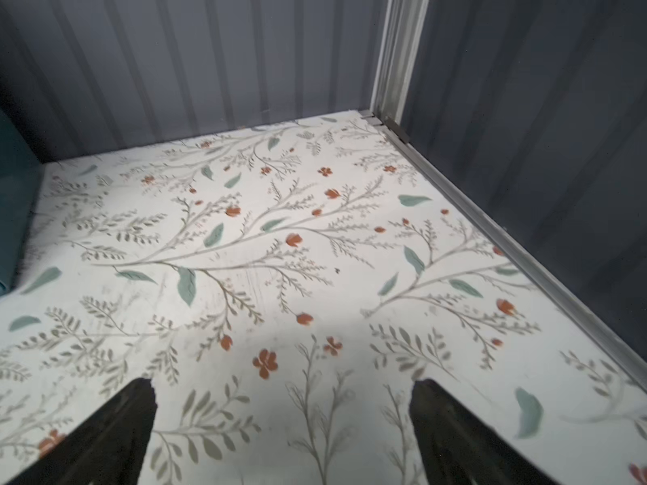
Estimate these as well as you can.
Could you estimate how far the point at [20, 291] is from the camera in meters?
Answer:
approx. 0.196 m
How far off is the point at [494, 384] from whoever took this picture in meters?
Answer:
approx. 0.188 m
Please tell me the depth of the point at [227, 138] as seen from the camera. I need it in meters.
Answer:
approx. 0.379 m
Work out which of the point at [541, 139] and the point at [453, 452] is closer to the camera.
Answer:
the point at [453, 452]
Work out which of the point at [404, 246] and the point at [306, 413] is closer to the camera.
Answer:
the point at [306, 413]
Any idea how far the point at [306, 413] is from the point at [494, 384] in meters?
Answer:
approx. 0.120 m
